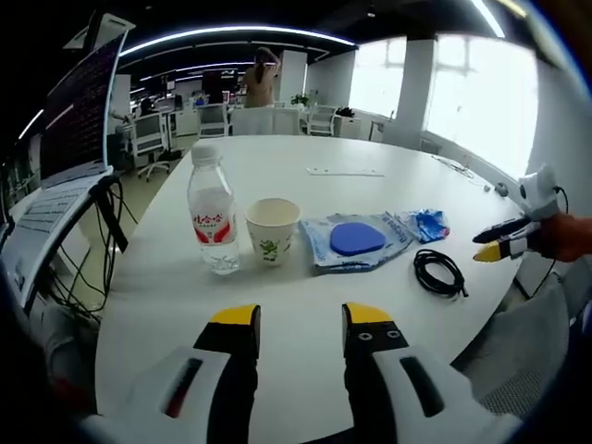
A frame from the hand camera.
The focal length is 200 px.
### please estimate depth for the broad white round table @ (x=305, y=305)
23.2 cm

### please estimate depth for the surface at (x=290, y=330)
20.1 cm

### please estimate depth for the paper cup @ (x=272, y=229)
23.3 cm

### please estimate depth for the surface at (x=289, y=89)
493.4 cm

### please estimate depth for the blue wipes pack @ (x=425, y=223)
39.0 cm

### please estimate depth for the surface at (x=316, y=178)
56.5 cm

